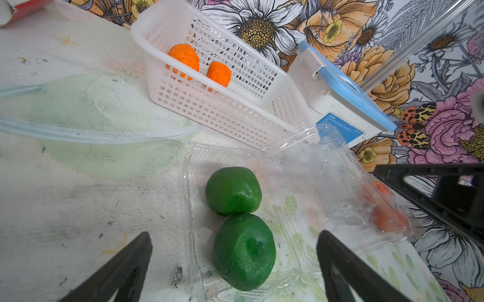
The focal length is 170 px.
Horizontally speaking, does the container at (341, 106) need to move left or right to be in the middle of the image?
left

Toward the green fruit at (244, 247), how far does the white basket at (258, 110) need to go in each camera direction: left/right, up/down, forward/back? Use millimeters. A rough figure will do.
left 24mm / down 156mm / back 73mm

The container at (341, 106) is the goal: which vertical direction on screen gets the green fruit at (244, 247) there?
up

